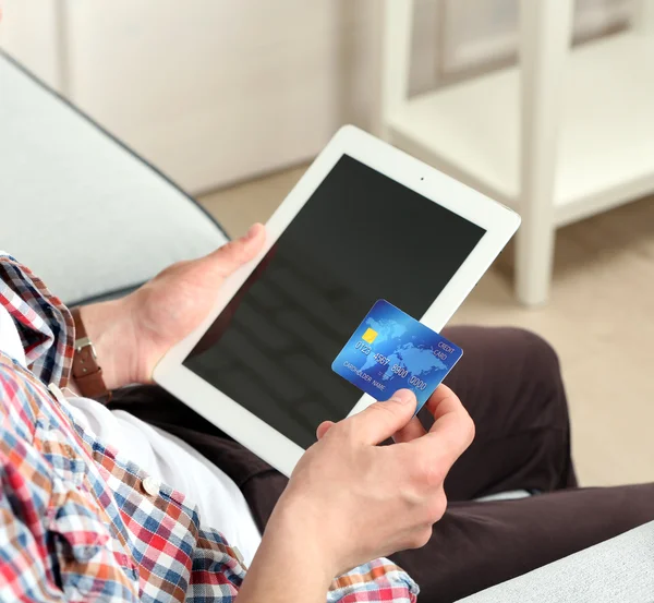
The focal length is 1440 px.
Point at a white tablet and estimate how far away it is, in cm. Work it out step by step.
Position in the image: (331, 290)
Edge pixels: (207, 418), (446, 176)
Apparent size = √((446 − 207)² + (418 − 176)²) = 340 px
Real size ≈ 24.4 cm
Distance from the camera = focal length × real size ÷ apparent size = 1440 × 24.4 ÷ 340 = 103.3 cm
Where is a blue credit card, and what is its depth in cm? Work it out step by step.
Position in the image: (396, 356)
Edge pixels: (341, 350), (456, 361)
Apparent size = √((456 − 341)² + (361 − 350)²) = 116 px
Real size ≈ 7.3 cm
Distance from the camera = focal length × real size ÷ apparent size = 1440 × 7.3 ÷ 116 = 90.6 cm
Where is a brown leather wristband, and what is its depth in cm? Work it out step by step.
Position in the image: (87, 364)
Edge pixels: (73, 308), (98, 400)
Apparent size = √((98 − 73)² + (400 − 308)²) = 95 px
Real size ≈ 7.1 cm
Distance from the camera = focal length × real size ÷ apparent size = 1440 × 7.1 ÷ 95 = 107.6 cm
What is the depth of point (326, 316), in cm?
102.1
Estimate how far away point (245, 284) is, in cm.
107.3
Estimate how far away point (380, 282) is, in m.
1.012
